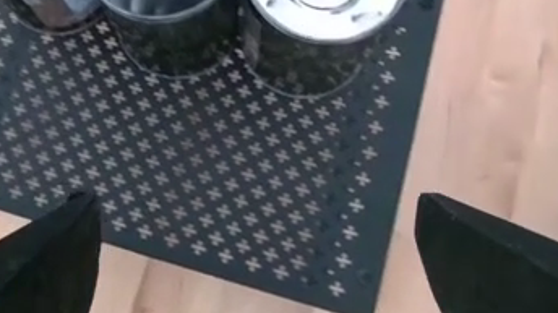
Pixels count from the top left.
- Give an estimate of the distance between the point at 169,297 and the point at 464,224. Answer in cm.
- ~36.8 cm
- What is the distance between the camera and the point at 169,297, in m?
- ~0.426 m
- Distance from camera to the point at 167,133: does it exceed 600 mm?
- Nope
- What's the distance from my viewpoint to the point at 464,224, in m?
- ~0.095 m
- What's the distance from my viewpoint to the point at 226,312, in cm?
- ~42.9 cm
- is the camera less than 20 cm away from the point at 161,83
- Nope
